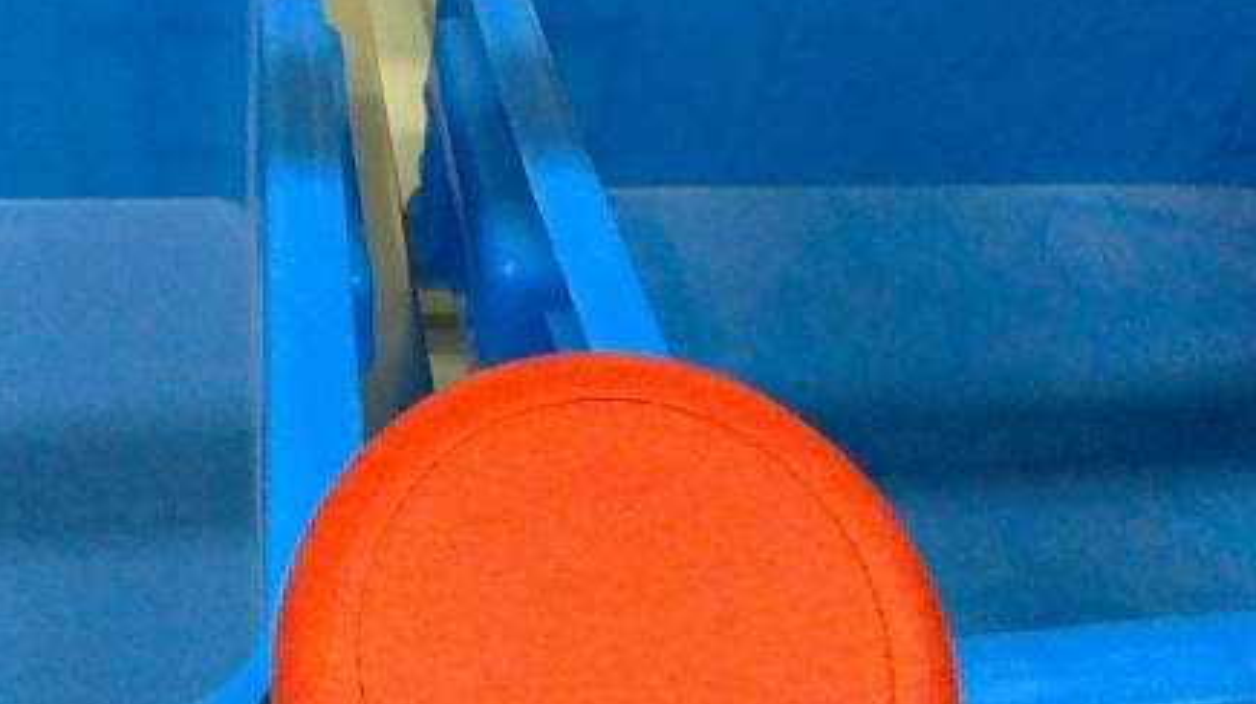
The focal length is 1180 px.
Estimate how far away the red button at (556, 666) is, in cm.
6.3
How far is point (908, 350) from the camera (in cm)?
45.7
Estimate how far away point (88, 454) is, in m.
0.378
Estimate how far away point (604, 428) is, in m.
0.067
